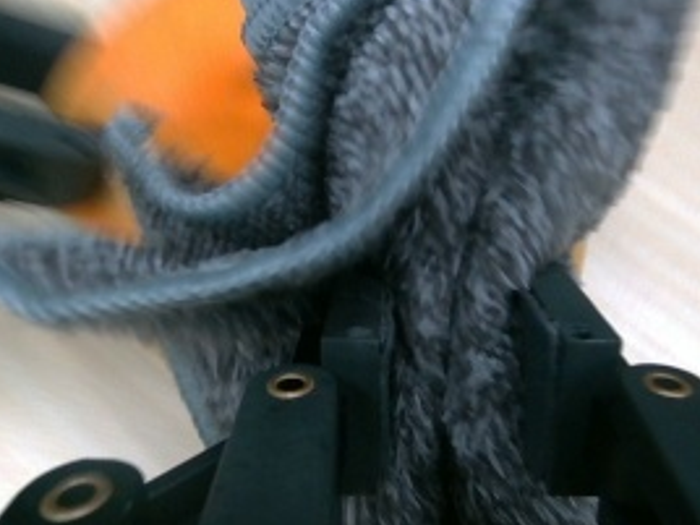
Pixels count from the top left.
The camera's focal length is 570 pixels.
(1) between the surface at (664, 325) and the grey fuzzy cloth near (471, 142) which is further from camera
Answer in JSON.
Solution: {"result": "surface at (664, 325)"}
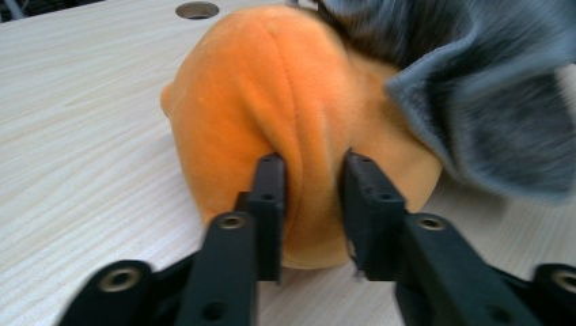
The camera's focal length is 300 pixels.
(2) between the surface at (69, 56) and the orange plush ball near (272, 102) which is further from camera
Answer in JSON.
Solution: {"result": "surface at (69, 56)"}
